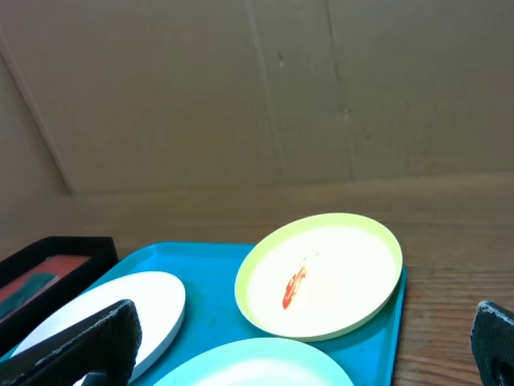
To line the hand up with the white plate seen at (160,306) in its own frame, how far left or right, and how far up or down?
left by 6.8in, down by 8.8in
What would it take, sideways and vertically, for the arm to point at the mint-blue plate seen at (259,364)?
left by 1.6in, down by 7.5in
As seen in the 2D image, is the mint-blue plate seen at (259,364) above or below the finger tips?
below
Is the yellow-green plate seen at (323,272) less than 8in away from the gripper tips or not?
nope
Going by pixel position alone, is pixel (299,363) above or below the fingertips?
below
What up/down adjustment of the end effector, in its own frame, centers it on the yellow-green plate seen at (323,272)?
down by 7.0in
